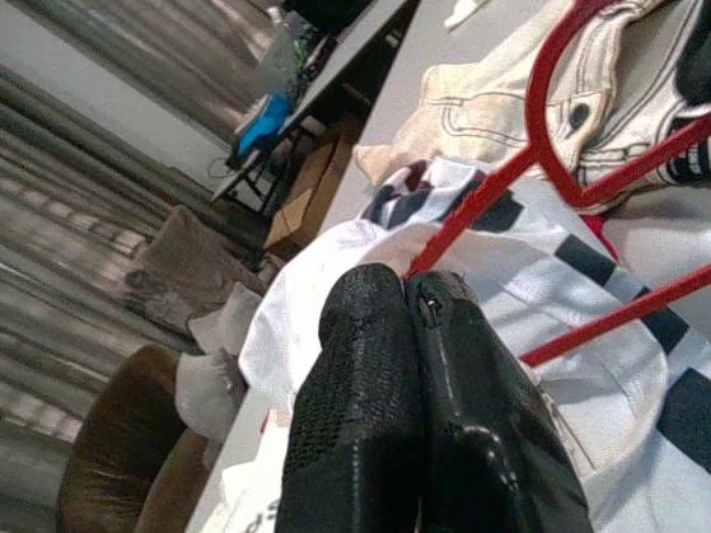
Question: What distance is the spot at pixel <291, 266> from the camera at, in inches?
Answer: 10.7 inches or so.

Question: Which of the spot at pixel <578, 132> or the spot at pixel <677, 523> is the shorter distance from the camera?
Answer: Closer: the spot at pixel <677, 523>

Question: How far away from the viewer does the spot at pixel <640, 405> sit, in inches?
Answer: 7.0 inches from the camera.

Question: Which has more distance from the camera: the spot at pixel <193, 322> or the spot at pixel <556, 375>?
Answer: The spot at pixel <193, 322>.

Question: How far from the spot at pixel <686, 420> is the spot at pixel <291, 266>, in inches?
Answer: About 7.3 inches, straight-line.

